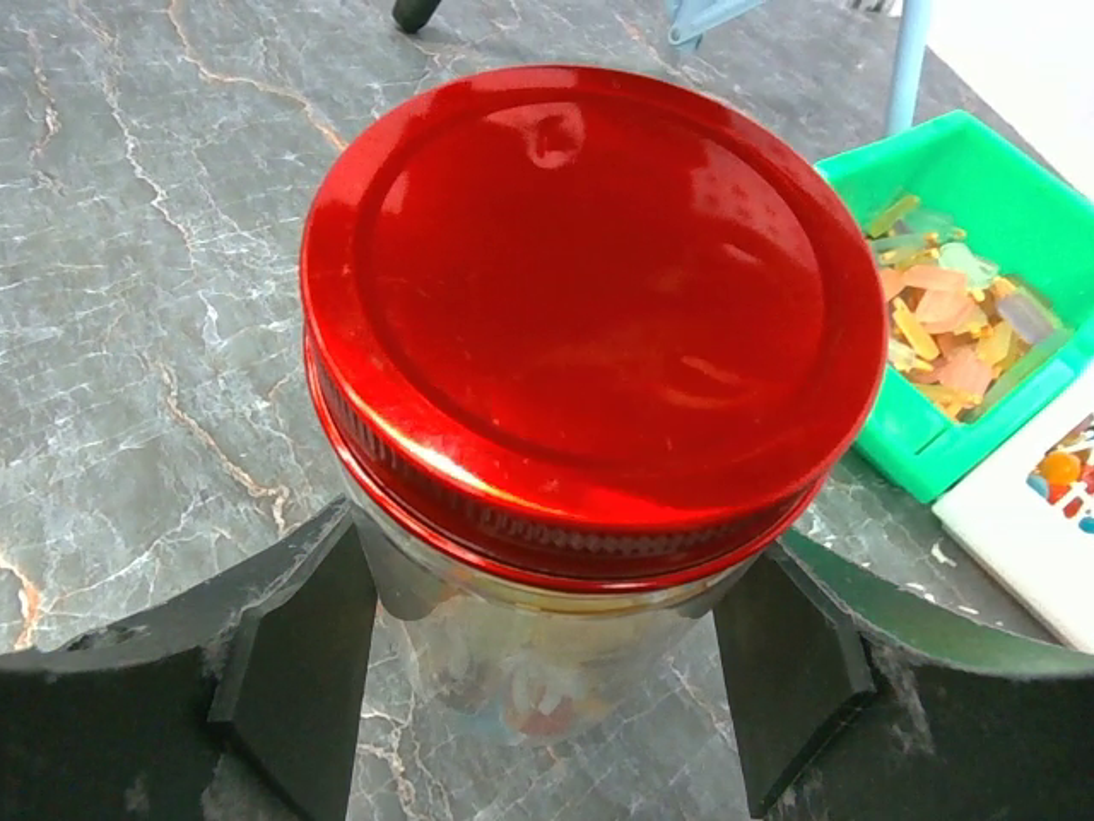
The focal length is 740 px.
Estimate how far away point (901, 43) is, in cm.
36.7
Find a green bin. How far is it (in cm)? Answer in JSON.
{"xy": [1057, 243], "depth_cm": 34.9}
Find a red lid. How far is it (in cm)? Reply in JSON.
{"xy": [599, 375], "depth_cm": 7.0}
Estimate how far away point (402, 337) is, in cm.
7.0
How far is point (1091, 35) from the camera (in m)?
0.568
